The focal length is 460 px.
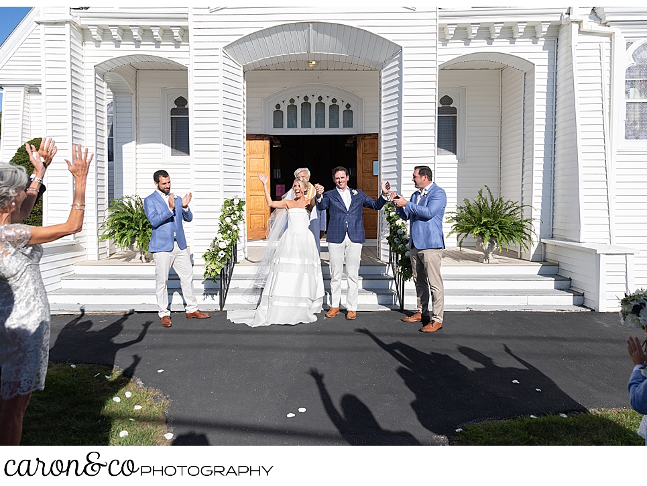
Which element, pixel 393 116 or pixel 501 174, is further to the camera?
pixel 501 174

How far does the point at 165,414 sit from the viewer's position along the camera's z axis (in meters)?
3.64

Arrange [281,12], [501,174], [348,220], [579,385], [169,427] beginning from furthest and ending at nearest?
1. [501,174]
2. [281,12]
3. [348,220]
4. [579,385]
5. [169,427]

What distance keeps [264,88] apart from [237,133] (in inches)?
100

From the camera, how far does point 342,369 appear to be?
457cm

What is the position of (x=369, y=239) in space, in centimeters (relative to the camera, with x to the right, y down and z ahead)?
(108, -7, 1077)

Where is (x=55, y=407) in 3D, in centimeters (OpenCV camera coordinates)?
(-216, 132, 373)

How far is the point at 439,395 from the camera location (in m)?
3.98

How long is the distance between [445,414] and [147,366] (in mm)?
2918

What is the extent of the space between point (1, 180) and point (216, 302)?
15.2 ft

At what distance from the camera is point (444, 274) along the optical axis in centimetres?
769

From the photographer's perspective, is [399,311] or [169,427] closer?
[169,427]

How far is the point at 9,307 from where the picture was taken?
102 inches

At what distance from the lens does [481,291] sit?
23.8ft

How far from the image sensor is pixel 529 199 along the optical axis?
28.2 ft

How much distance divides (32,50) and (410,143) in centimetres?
1018

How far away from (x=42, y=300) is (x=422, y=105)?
6.67 meters

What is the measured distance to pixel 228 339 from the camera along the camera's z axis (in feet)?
17.9

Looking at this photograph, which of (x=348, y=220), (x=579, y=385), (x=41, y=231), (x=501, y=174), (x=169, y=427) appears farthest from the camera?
(x=501, y=174)

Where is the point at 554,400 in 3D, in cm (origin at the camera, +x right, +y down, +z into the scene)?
(196, 133, 389)

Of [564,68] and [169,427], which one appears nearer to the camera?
[169,427]

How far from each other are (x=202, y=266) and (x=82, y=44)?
4.69 meters

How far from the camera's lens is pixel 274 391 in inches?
160
